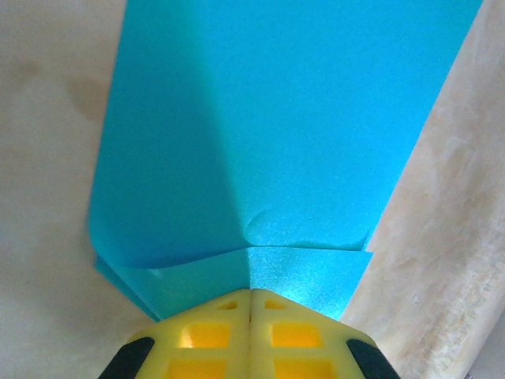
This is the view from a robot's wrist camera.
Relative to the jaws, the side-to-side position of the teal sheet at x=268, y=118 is 0.4 cm right.
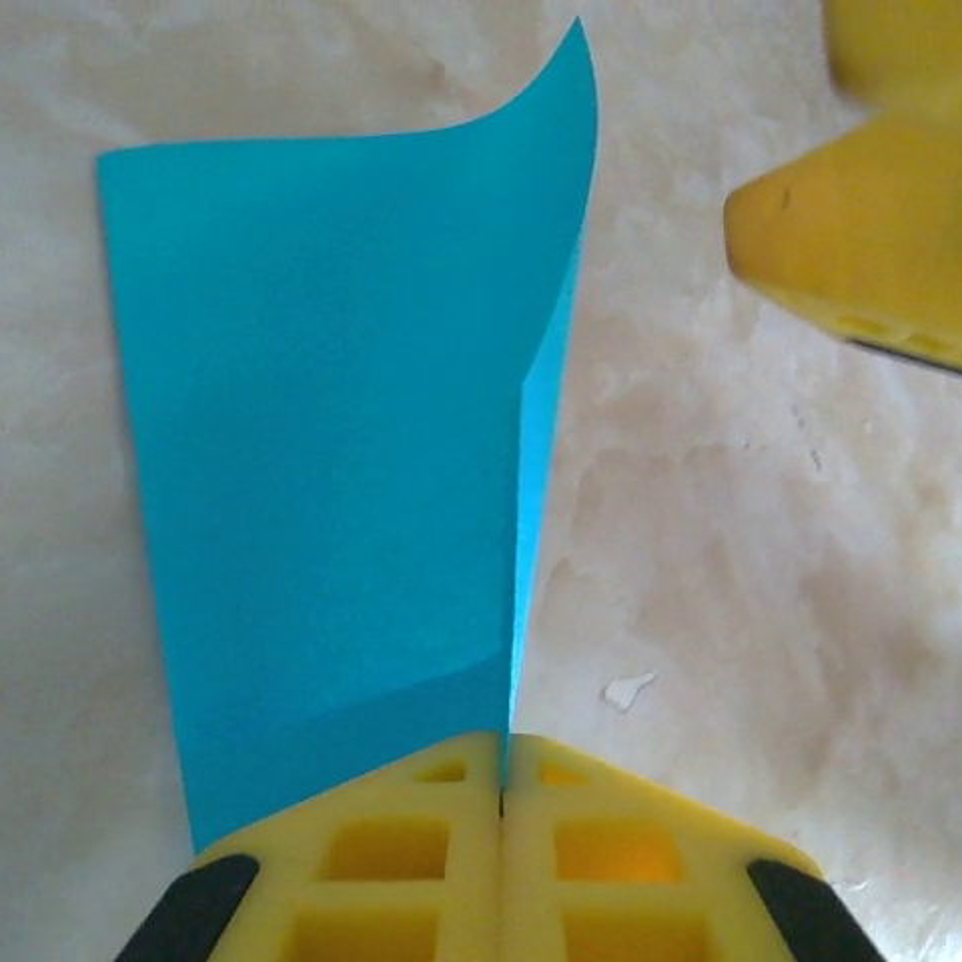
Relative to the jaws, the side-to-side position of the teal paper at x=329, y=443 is 3.1 cm left.
